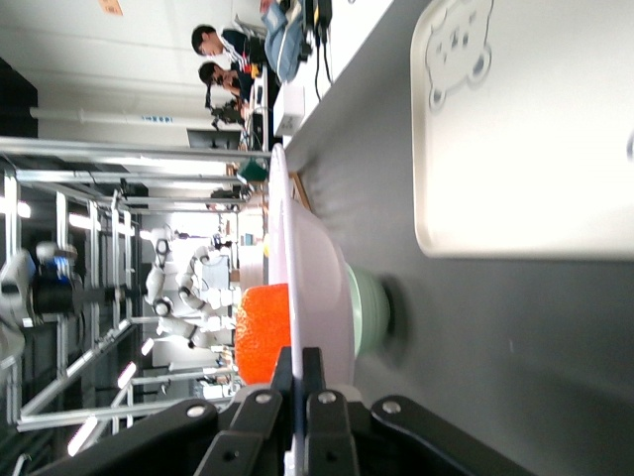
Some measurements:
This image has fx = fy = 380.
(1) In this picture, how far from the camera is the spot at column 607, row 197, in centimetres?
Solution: 23.3cm.
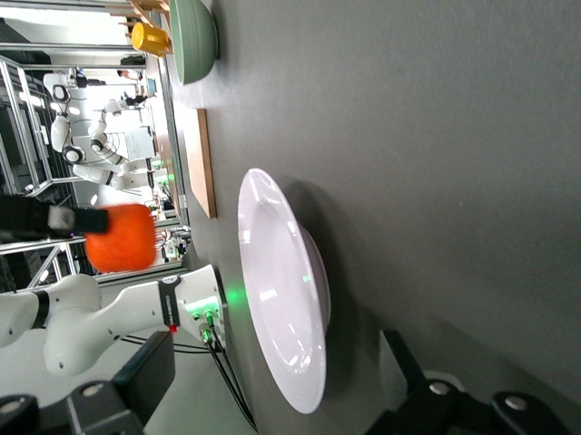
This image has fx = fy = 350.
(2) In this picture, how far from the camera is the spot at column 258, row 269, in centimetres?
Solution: 39.7cm.
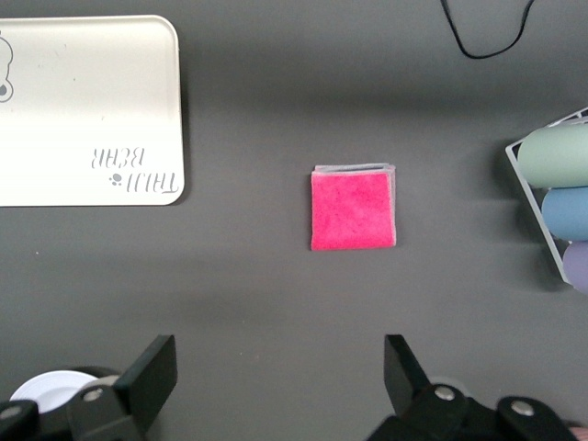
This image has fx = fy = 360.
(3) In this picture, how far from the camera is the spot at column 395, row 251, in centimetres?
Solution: 52.9cm.
